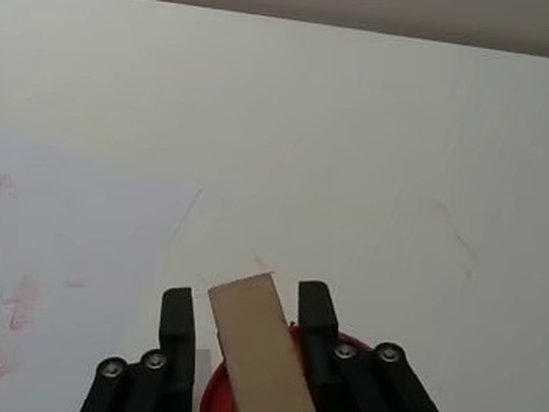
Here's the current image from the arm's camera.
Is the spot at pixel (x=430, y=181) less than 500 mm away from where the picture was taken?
Yes.

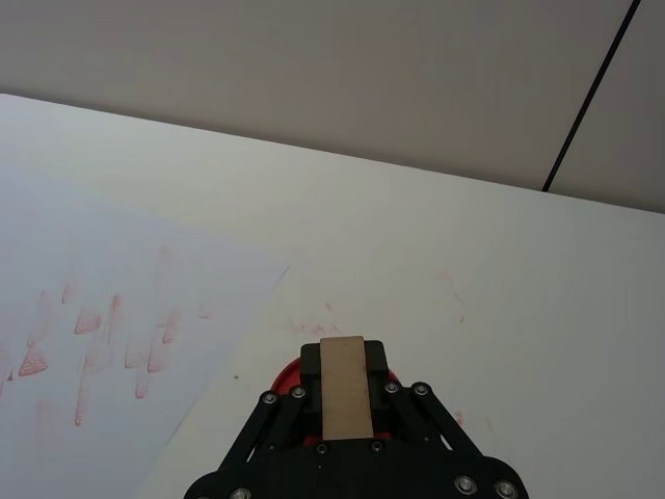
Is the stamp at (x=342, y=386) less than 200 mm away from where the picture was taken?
Yes.

